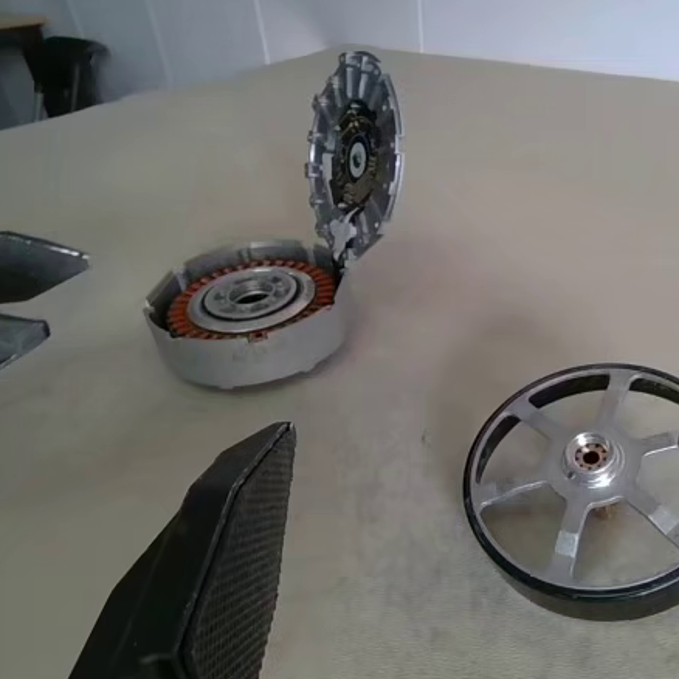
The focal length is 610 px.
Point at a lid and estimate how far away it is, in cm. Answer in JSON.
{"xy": [357, 132], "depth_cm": 27.2}
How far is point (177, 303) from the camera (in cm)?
27.5
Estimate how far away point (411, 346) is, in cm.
28.0
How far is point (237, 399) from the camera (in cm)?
25.3
